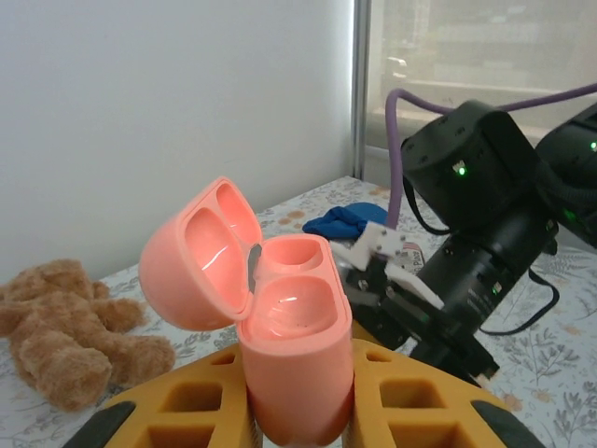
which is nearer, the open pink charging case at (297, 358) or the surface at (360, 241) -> Pretty sure it's the open pink charging case at (297, 358).
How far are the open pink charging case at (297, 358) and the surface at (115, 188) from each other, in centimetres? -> I get 70 cm.
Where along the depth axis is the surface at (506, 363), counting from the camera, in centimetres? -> The camera is 46 cm from the surface at (506, 363).
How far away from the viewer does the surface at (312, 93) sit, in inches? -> 36 in or so.
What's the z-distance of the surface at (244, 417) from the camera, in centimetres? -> About 6 cm.
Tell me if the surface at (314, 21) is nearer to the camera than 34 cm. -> Nope.
